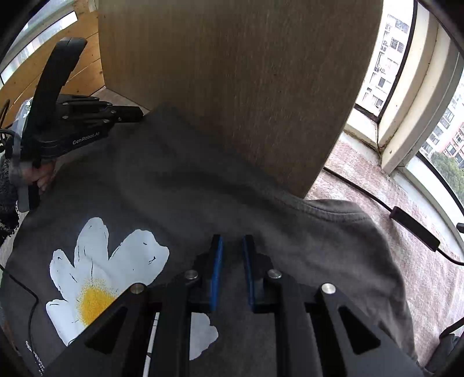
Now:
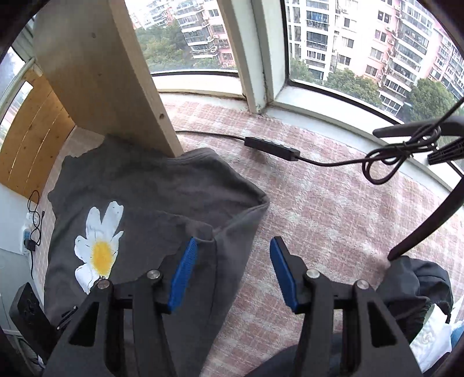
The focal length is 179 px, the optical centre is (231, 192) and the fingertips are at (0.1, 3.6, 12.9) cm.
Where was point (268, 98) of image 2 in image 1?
[401, 162]
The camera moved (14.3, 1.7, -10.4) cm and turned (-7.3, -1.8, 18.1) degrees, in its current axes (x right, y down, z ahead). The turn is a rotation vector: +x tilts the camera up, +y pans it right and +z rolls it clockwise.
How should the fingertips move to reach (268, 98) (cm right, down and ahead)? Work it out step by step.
In image 1: (401, 162)
Lens distortion: too large to triangulate
Depth by eye ≈ 23.6 cm
Right of the camera ≈ 5.4 cm
Down from the camera ≈ -13.8 cm
From the fingertips = (right, down, depth) − fingertips = (5.4, -13.8, 23.6) − (0.1, 3.6, 12.9) = (5.3, -17.4, 10.7) cm
Between the fingers? no
